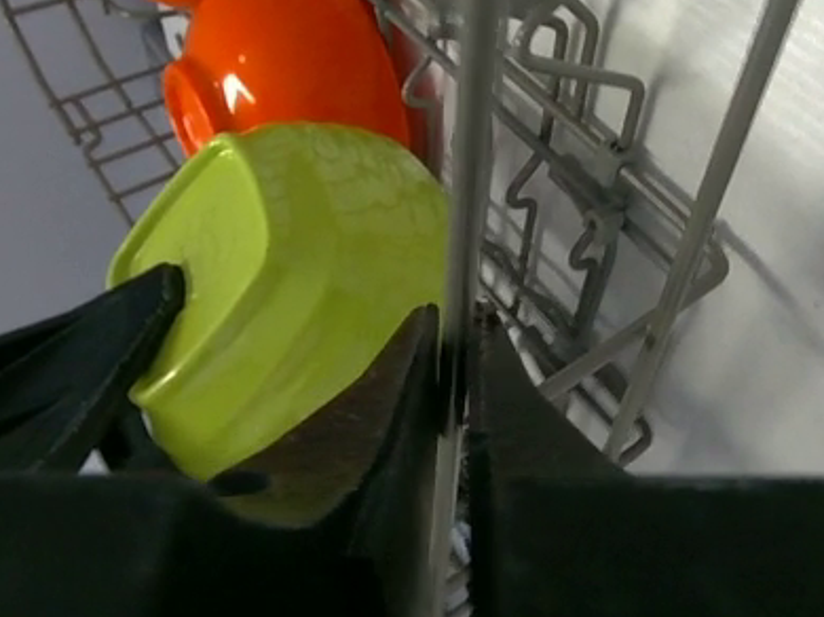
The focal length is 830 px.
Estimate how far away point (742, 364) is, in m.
0.22
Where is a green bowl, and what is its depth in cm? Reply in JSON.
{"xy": [290, 290], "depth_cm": 18.5}
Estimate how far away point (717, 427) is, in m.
0.24
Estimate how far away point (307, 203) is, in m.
0.19
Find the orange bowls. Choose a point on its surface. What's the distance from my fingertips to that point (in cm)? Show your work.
Where the fingertips would meet: pixel (455, 325), depth ≈ 14.9 cm
Orange bowls: pixel (290, 36), depth ≈ 27.7 cm
Ahead = object depth − fingertip depth = 27.7 − 14.9 = 12.8 cm
Right of the fingertips ≈ -6.0 cm
Down from the fingertips ≈ -8.0 cm
Distance = √(ahead² + right² + down²) = √(12.8² + (-6.0)² + (-8.0)²) = 16.2 cm
